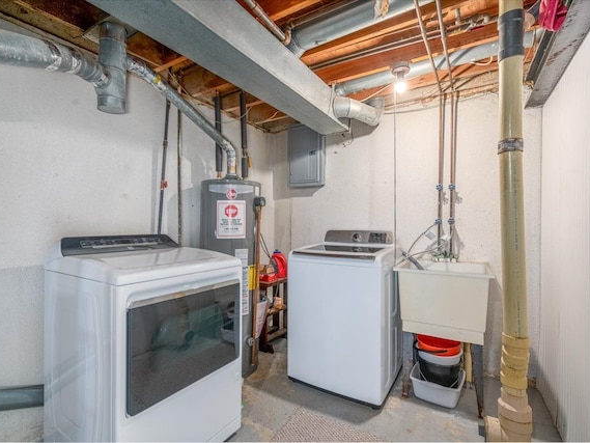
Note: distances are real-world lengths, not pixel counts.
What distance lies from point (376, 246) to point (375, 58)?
1.46 m

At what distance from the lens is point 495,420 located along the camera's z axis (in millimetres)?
1176

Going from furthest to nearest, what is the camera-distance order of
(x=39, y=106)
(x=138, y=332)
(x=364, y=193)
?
(x=364, y=193), (x=39, y=106), (x=138, y=332)

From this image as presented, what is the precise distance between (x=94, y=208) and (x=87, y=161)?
298 millimetres

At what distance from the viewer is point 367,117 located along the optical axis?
2.49m

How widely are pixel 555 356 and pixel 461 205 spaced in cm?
114

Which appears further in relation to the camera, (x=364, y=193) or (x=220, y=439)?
(x=364, y=193)

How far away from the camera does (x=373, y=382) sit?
1919mm

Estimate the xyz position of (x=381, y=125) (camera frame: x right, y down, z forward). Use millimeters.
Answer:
(804, -907, 2728)

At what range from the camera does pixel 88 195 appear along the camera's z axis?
5.86 feet

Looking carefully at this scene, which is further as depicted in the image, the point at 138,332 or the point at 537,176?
the point at 537,176

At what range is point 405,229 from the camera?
103 inches

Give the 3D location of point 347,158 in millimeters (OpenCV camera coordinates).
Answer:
(526, -635, 2900)

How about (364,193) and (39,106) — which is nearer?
(39,106)

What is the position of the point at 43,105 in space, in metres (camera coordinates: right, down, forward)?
(-1.45, -0.67, 1.59)

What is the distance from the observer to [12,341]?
1.49 m

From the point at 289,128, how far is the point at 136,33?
1612 mm

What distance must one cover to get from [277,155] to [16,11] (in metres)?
2.29

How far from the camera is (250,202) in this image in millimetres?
2250

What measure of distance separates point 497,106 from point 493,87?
145mm

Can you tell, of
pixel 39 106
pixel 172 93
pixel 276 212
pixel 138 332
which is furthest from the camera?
pixel 276 212

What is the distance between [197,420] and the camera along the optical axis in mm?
1477

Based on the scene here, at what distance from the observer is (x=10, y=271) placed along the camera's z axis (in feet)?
4.89
